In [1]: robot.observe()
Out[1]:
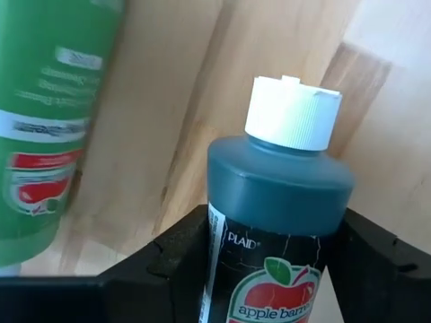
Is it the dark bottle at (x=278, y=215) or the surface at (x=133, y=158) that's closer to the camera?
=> the dark bottle at (x=278, y=215)
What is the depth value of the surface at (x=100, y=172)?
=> 0.15 metres
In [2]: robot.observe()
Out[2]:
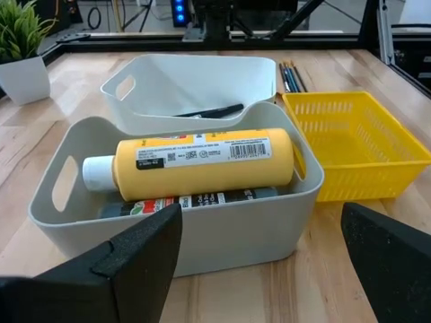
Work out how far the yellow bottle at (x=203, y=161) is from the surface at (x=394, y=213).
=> 0.20 metres
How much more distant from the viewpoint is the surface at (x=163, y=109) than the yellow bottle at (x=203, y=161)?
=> 0.23 metres
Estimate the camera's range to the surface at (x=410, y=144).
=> 0.27 metres
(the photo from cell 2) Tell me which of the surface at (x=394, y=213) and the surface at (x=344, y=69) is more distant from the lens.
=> the surface at (x=344, y=69)
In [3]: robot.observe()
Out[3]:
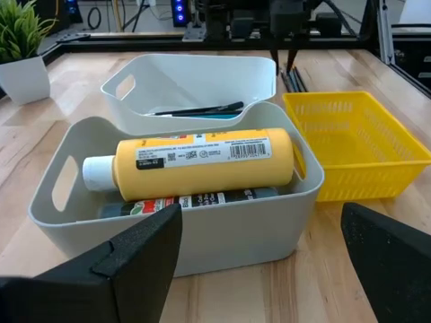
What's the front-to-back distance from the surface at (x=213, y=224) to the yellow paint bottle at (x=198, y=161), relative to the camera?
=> 0.03 metres
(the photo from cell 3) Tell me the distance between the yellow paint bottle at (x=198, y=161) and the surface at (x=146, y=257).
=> 0.15 metres
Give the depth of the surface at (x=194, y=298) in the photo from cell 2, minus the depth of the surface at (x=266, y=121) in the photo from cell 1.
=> 0.13 metres
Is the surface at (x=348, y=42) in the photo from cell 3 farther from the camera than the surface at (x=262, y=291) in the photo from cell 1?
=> yes
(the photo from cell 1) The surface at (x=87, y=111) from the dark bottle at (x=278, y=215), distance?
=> 0.09 metres
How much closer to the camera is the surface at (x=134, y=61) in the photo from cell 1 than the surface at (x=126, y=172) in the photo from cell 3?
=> 0.09 metres
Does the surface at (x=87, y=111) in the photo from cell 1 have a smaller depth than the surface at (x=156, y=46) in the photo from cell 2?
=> yes
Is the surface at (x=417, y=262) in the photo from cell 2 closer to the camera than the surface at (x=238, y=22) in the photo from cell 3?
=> yes
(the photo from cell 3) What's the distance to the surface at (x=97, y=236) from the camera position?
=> 0.18 metres
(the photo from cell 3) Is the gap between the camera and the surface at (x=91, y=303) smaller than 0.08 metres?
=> yes
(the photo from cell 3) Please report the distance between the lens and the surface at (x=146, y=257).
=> 0.08 metres
